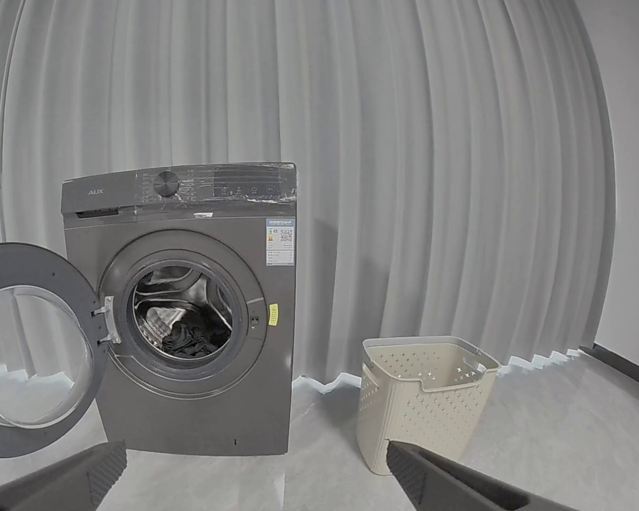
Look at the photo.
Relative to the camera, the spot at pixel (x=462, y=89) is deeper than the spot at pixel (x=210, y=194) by 57.1 centimetres.
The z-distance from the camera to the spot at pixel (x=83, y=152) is 83.0 centimetres.
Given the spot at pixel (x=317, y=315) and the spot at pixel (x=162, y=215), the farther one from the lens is the spot at pixel (x=317, y=315).
